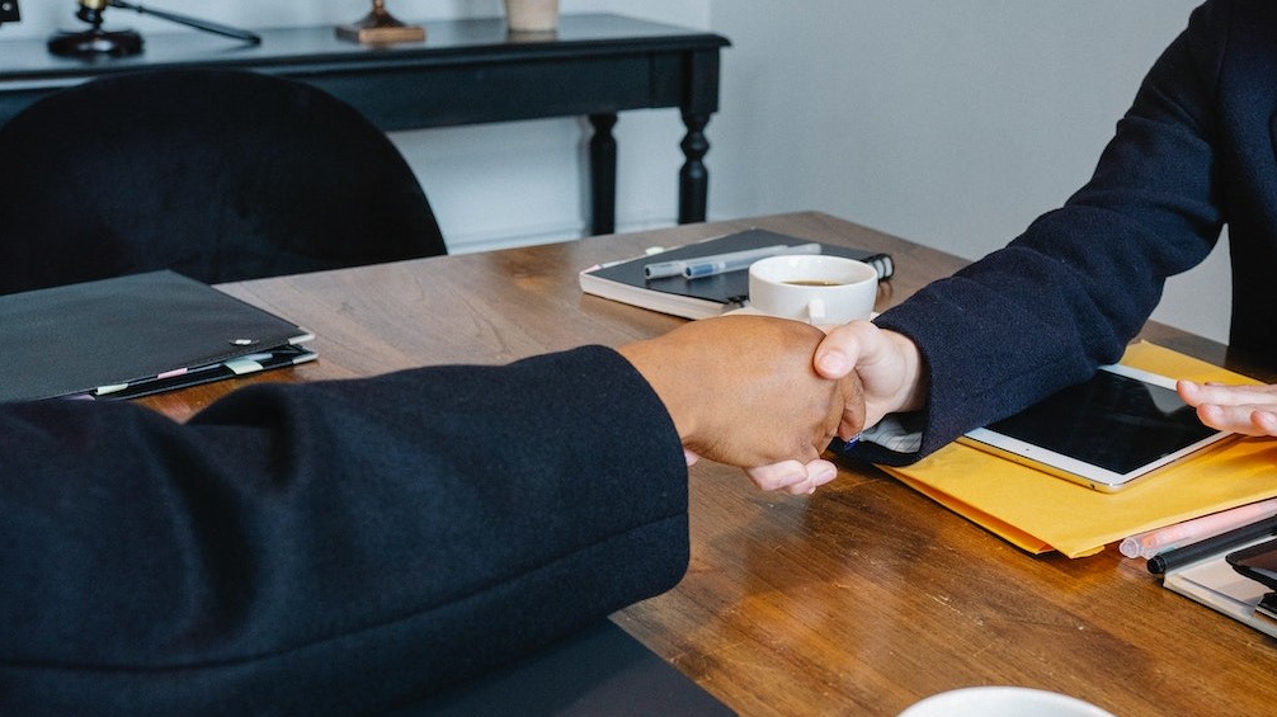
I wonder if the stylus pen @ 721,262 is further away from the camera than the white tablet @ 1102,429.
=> Yes
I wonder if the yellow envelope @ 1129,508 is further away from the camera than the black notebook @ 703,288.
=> No
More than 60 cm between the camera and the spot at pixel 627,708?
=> Yes
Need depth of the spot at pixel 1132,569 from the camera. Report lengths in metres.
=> Roughly 1.194 m
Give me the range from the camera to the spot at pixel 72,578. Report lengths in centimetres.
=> Roughly 91.6 cm
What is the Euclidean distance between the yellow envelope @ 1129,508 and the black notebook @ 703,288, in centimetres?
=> Roughly 49.2 cm
